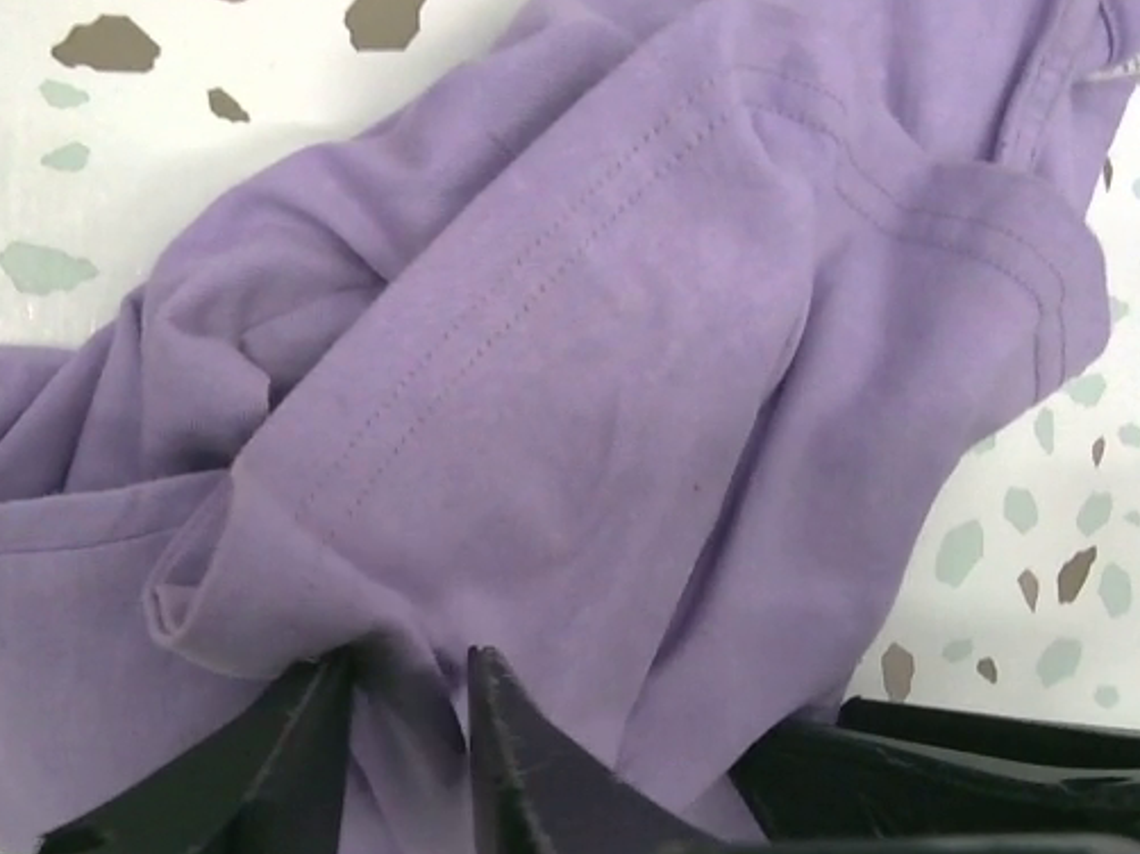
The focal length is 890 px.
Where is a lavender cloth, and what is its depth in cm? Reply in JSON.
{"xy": [593, 369], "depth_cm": 15.9}
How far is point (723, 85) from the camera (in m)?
0.165
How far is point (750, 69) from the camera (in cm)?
17.0
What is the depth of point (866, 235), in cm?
19.1
